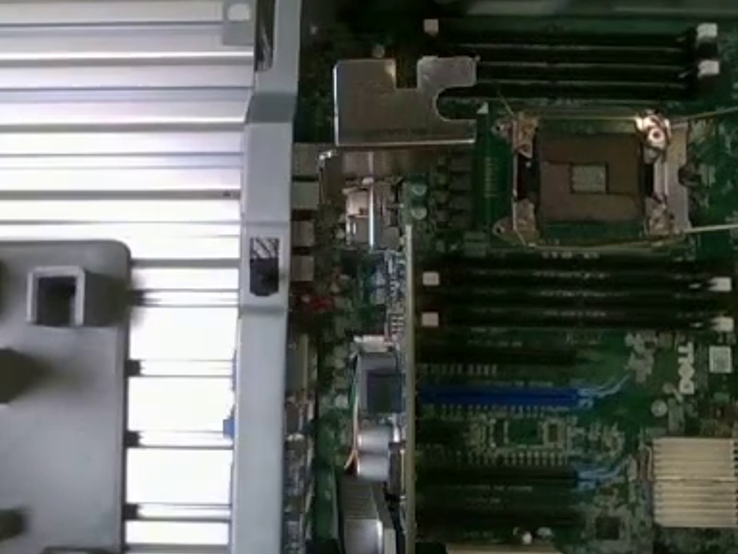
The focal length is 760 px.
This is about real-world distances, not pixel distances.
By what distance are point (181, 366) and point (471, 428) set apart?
16.1 centimetres

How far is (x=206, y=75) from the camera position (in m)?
0.435

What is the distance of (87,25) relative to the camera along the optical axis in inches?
17.19

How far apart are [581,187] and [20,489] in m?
0.345

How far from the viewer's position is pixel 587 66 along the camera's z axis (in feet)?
1.383

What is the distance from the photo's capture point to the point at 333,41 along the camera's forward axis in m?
0.419

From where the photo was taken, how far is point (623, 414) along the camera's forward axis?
0.404m

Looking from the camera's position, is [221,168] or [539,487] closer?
[539,487]

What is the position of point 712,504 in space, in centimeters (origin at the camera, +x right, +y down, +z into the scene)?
(17.2, 11.5, 39.3)

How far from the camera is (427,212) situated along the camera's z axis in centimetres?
41.0

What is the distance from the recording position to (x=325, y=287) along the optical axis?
40.1 centimetres

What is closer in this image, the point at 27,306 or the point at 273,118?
the point at 273,118

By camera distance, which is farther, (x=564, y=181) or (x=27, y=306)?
(x=564, y=181)

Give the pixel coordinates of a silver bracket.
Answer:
(377, 106)

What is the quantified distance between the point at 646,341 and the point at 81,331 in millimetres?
306

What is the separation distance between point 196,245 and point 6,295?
0.362 ft

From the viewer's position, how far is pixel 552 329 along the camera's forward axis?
0.406m

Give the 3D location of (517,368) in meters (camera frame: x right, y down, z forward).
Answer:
(0.077, 0.048, 0.404)
